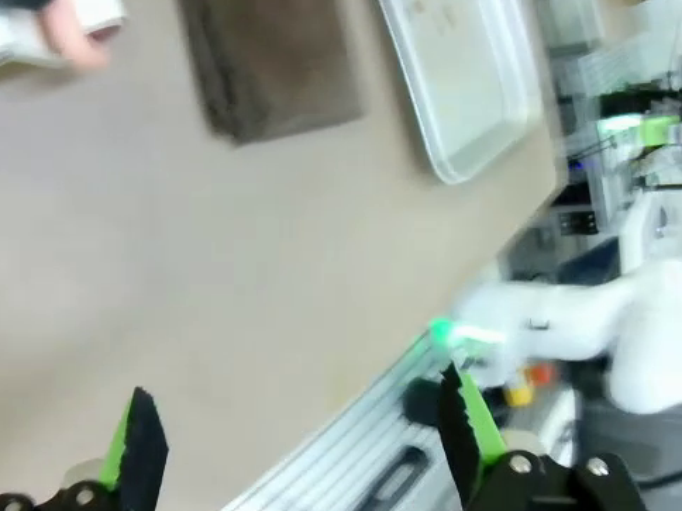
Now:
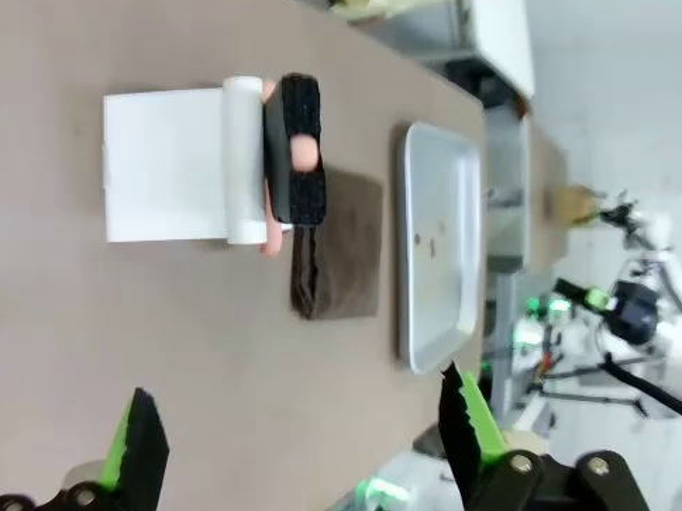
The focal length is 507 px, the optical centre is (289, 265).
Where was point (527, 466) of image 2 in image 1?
on the gripper
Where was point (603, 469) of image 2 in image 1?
on the gripper
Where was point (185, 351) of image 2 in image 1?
[43, 230]
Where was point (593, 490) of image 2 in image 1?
on the gripper
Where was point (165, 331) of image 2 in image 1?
[3, 213]
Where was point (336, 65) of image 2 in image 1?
out of view
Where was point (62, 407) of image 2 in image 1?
out of view
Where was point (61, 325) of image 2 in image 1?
out of view
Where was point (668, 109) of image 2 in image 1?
out of view
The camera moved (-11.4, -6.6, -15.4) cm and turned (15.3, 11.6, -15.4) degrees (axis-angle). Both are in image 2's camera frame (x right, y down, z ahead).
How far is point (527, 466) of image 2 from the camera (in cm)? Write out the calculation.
In image 1: it moves with the camera, so can't triangulate
Depth by eye ≈ 9.3 cm
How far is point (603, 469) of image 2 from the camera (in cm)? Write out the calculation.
In image 1: it moves with the camera, so can't triangulate
Depth by eye ≈ 8.7 cm
